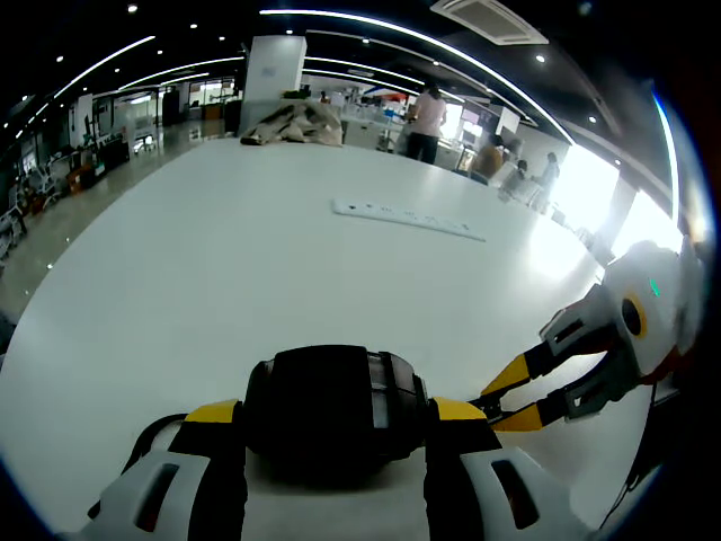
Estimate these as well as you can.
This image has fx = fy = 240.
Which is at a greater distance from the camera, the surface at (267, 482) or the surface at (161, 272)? The surface at (161, 272)
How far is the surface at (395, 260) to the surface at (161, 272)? Approx. 0.268 m
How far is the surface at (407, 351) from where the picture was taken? Approx. 0.192 m
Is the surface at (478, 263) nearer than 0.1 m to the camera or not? No
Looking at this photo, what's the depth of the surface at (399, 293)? Approx. 0.241 m
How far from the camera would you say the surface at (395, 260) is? Approx. 0.283 m
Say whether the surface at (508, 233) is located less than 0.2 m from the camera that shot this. No
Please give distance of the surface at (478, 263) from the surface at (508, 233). Approx. 0.267 m
